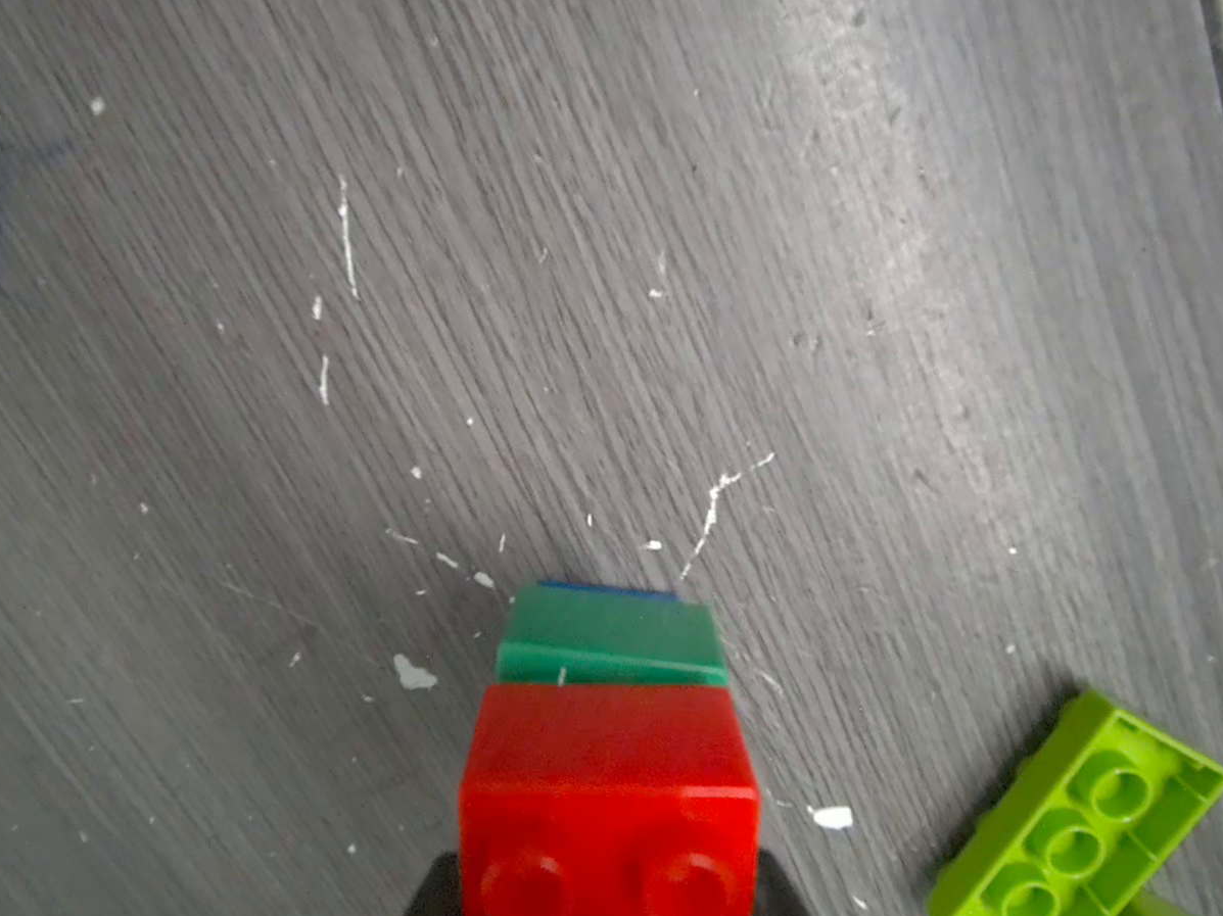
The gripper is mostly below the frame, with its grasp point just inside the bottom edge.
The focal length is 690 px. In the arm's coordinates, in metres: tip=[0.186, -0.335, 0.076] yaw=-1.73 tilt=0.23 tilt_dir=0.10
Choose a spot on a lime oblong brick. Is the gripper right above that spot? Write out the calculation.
Lime oblong brick: at (1115, 791)
Going straight down, the gripper lands at: (591, 895)
Offset right in the image ≈ 0.116 m
Offset up in the image ≈ -0.026 m (as if seen from straight overhead; perspective puts the point's pixel above the landing spot)
Image right, in the arm's axes = (cos(yaw), sin(yaw)) = (cos(-1.73), sin(-1.73)) = (-0.159, -0.987)
Image up, in the arm's axes = (-sin(yaw), cos(yaw)) = (0.987, -0.159)
Move = offset right × image right + offset up × image up = 0.116 × (-0.159, -0.987) + (-0.026) × (0.987, -0.159) = (-0.044, -0.110) m
Target = tip + move = (0.186, -0.335) + (-0.044, -0.110) = (0.142, -0.445) m
Length of the move = √((-0.044)² + (-0.110)²) = 0.118 m
Lined up (within 0.02 m)? 0.118 ≥ 0.02, so no
